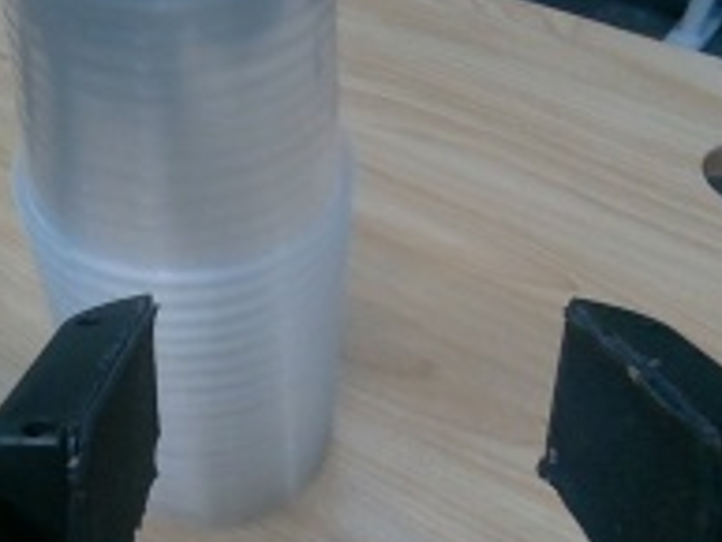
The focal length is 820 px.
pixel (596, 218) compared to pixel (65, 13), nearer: pixel (65, 13)
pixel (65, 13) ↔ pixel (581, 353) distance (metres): 0.09
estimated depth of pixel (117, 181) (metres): 0.14
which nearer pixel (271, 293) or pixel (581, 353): pixel (581, 353)
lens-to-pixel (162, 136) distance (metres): 0.13
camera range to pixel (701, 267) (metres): 0.31
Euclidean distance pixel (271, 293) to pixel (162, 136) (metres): 0.04
